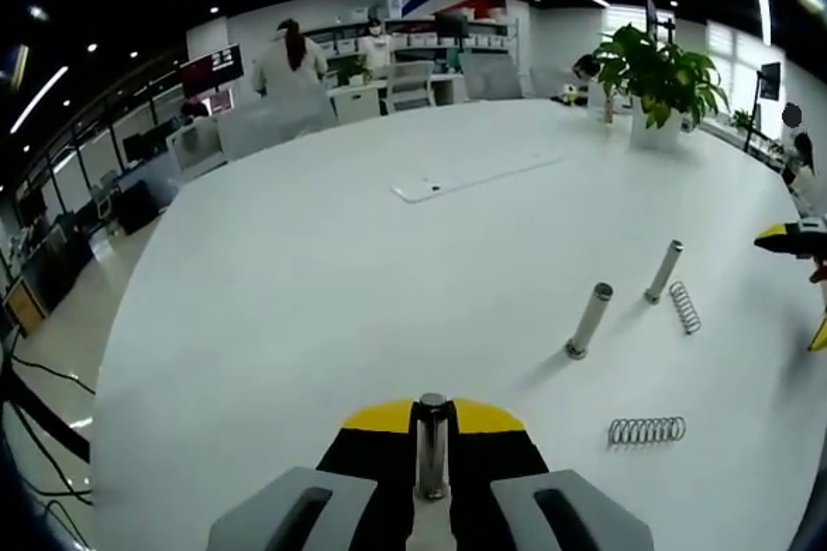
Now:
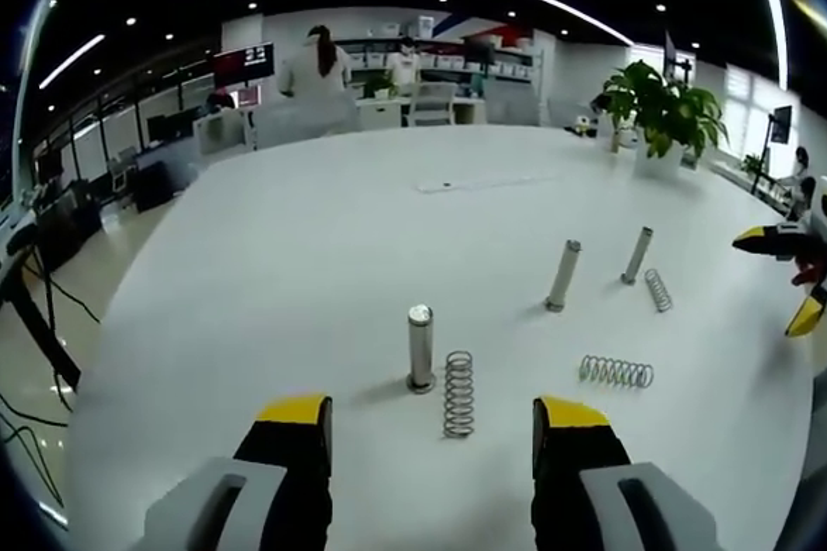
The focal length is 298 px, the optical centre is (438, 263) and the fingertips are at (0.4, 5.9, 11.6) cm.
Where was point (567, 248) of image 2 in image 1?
[594, 295]
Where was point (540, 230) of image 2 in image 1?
[543, 233]
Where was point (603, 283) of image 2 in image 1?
[626, 308]
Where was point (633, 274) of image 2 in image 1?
[658, 291]
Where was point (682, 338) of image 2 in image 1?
[711, 369]
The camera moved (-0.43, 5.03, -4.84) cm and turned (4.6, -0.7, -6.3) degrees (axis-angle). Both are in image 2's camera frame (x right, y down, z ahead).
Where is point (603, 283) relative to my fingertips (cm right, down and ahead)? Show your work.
Match in image 1: (626, 308)
Lens distortion: too large to triangulate
Estimated depth ≈ 25.0 cm
Right of the camera ≈ 15.5 cm
Down from the camera ≈ 1.9 cm
Offset = (right, down, depth) − fingertips = (15.5, 1.9, 25.0) − (0.4, 5.9, 11.6) = (15.1, -4.0, 13.4) cm
Between the fingers? no
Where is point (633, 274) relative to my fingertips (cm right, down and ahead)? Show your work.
Match in image 1: (658, 291)
Lens distortion: too large to triangulate
Estimated depth ≈ 24.5 cm
Right of the camera ≈ 18.9 cm
Down from the camera ≈ 1.0 cm
Offset = (right, down, depth) − fingertips = (18.9, 1.0, 24.5) − (0.4, 5.9, 11.6) = (18.5, -4.9, 12.9) cm
Between the fingers? no
